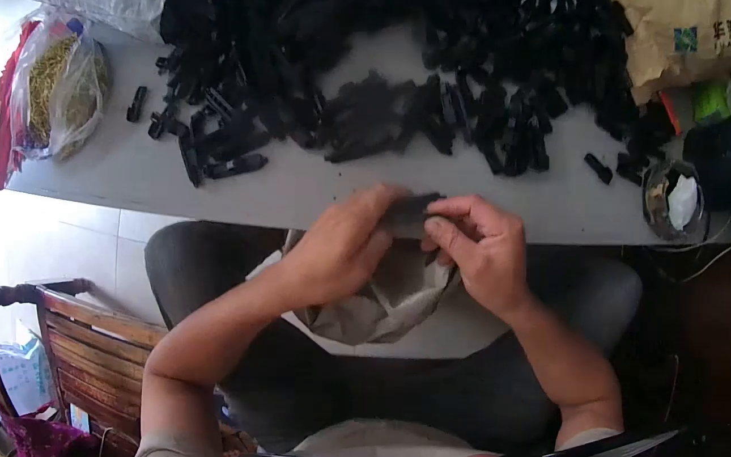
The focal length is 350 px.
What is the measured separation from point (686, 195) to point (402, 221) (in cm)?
40.4

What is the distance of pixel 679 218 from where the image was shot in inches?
13.03

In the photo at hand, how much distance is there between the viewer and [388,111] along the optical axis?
1.224 ft

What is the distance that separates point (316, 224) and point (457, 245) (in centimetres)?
12.9

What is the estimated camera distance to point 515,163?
0.368 m

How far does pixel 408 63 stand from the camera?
368 millimetres

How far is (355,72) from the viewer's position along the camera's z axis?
1.221ft

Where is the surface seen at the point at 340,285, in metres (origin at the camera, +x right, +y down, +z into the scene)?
(-0.022, 0.049, 0.298)

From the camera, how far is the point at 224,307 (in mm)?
317

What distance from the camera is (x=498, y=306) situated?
12.42 inches

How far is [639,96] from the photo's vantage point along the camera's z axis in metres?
0.346

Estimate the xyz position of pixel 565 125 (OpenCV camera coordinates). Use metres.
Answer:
(0.257, -0.129, 0.381)

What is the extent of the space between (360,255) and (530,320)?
0.193 meters

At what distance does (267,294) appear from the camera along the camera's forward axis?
0.305 meters

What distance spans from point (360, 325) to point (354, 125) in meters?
0.305

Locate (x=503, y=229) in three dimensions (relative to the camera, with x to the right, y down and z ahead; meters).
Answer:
(0.122, 0.002, 0.293)

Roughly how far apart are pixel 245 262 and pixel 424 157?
29.0 cm
